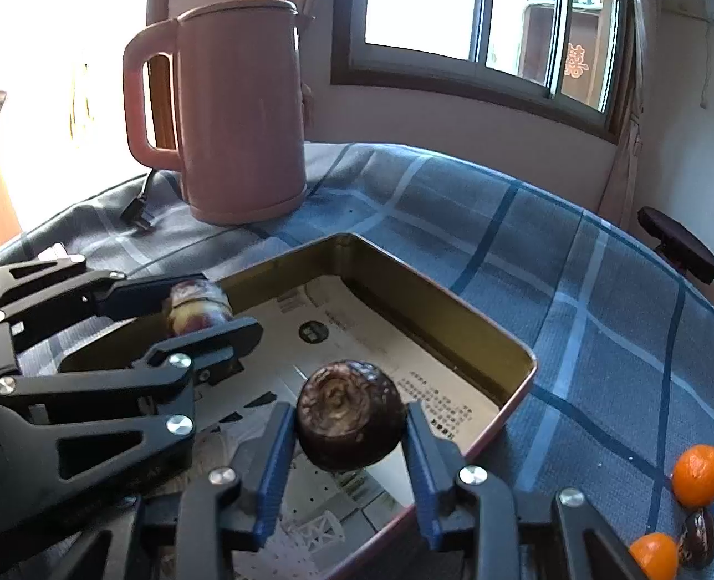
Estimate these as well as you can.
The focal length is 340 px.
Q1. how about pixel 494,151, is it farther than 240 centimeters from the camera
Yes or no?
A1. no

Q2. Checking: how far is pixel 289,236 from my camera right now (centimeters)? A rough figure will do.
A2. 29 centimeters.

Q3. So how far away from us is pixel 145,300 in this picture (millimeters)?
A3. 131 millimeters from the camera.

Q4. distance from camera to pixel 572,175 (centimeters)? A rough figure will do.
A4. Around 159 centimeters.

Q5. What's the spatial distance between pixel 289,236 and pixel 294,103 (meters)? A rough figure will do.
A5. Close to 0.14 meters.

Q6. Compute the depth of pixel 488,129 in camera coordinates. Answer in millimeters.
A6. Pixel 488,129 sits about 1241 millimeters away.

